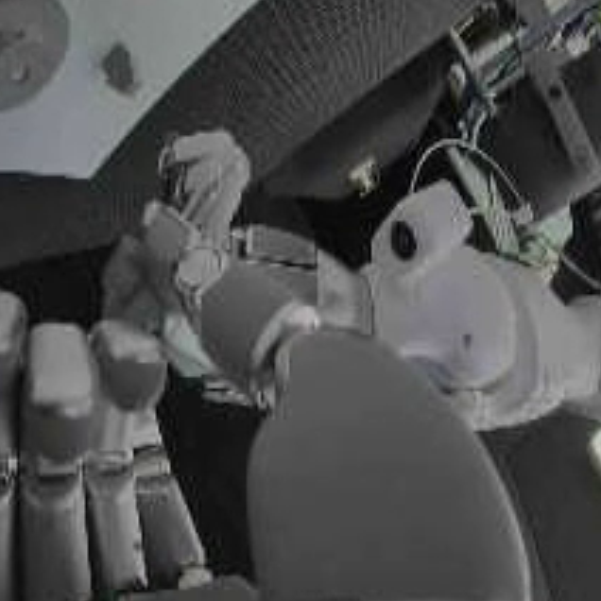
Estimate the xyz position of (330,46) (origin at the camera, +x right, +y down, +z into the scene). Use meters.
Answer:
(0.040, -0.223, 0.399)

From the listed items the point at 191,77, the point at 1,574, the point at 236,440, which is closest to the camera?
the point at 1,574

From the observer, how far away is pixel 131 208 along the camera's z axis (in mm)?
416

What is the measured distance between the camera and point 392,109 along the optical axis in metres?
1.25

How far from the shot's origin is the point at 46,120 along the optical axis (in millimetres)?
196

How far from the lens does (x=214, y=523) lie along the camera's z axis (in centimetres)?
85.4

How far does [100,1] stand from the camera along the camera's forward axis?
6.18 inches

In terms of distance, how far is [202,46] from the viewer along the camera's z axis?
25.6cm

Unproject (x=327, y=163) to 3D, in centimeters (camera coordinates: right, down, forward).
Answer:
(10.3, -38.9, 135.3)

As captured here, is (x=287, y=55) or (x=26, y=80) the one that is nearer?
(x=26, y=80)

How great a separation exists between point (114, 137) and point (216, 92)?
0.10 metres

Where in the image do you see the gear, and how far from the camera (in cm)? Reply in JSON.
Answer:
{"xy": [4, 35], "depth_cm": 11.6}

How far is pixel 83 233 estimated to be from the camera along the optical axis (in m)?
0.38

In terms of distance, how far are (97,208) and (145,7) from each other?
0.720 ft

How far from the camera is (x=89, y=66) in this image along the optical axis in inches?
7.46

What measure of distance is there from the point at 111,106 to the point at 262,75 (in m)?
0.17

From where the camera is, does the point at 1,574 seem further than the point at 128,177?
No

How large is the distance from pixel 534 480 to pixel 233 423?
2.33m
